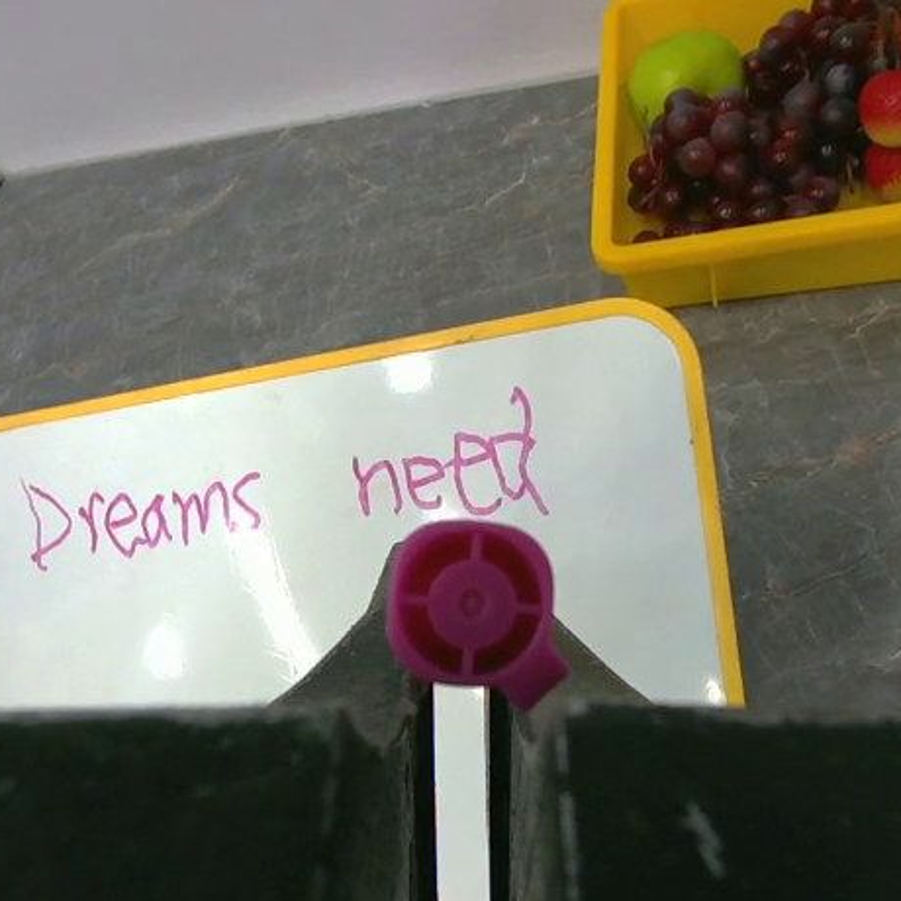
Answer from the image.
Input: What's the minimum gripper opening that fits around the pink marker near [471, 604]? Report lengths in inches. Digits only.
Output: 0.6
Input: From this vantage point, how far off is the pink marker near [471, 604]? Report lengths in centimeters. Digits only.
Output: 6.7
